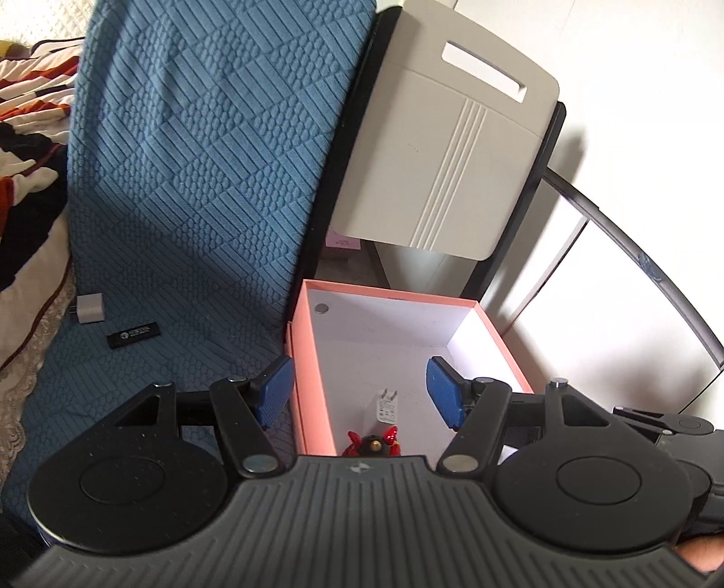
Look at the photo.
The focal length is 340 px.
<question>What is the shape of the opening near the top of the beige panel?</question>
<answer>A long, rounded rectangular slot.</answer>
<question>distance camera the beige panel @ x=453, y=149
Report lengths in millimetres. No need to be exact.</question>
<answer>About 434 mm from the camera.</answer>
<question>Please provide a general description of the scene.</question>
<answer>A black gripper with blue pads is positioned in front of an open container that has a pink rim and a pale interior. Blue fabric with small items resting on it lies to the left, and a beige panel stands behind the container. A pale wall and a dark curved rail are visible on the right.</answer>
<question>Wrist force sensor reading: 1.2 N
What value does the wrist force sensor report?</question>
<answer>1.2 N</answer>
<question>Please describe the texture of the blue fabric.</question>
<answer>The fabric has a raised, quilted texture made up of geometric patches.</answer>
